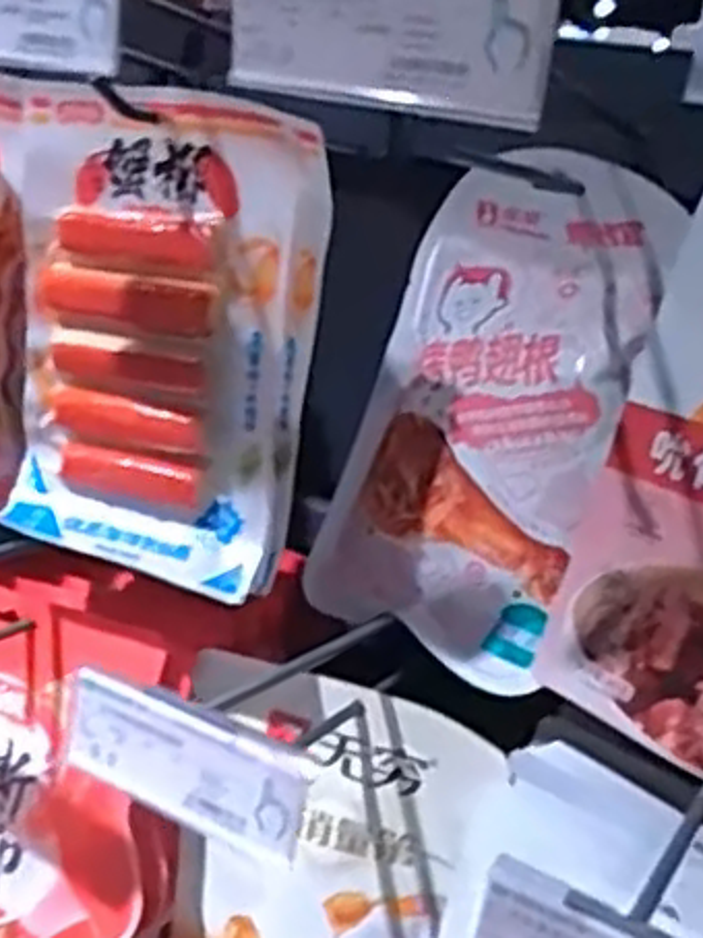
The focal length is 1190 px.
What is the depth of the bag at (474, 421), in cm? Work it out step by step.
Edges: (609, 161), (445, 667)
True size ≈ 26.2 cm
Apparent size = √((609 − 445)² + (667 − 161)²) = 532 px
Distance = focal length × true size ÷ apparent size = 1190 × 26.2 ÷ 532 = 58.6 cm
